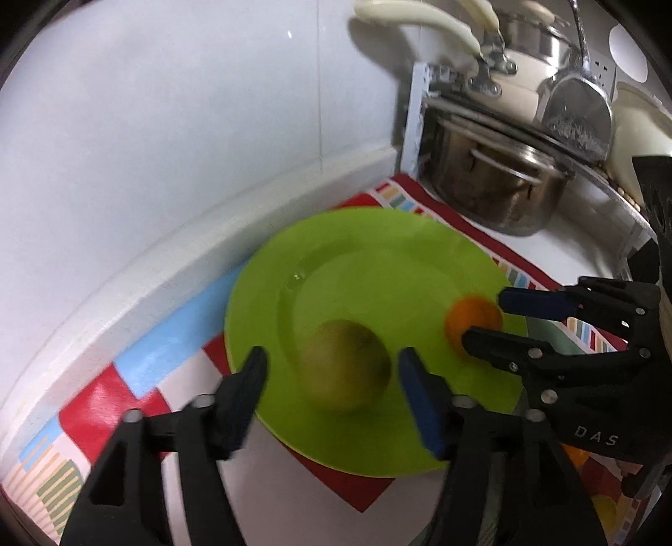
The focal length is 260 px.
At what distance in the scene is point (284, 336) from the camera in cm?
16.8

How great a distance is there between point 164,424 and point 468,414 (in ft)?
0.33

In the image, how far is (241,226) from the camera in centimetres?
19.2

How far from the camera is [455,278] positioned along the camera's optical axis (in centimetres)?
20.3

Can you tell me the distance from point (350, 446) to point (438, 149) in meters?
0.32

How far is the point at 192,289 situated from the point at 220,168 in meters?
0.09

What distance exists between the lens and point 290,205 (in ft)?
0.72

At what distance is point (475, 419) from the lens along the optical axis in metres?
0.06

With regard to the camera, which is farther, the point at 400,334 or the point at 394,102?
the point at 394,102

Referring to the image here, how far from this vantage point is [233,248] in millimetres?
193

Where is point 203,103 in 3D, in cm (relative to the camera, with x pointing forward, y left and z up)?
(12.1, 8.4, 11.7)

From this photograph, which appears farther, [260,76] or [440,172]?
[440,172]

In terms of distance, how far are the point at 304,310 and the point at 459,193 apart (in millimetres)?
226

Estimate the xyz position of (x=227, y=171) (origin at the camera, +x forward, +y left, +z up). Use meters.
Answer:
(0.169, 0.080, 0.085)

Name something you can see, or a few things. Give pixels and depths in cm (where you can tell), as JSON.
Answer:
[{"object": "small orange fruit", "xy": [575, 455]}, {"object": "blurred green apple", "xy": [344, 370]}, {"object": "lime-green plate", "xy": [378, 269], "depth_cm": 21.2}, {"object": "steel pot", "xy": [491, 189], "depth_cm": 22.9}]

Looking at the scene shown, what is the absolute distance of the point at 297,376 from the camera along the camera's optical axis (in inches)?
5.87

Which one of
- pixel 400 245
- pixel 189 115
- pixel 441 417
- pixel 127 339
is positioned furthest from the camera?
pixel 400 245

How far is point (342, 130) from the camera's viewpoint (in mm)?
232
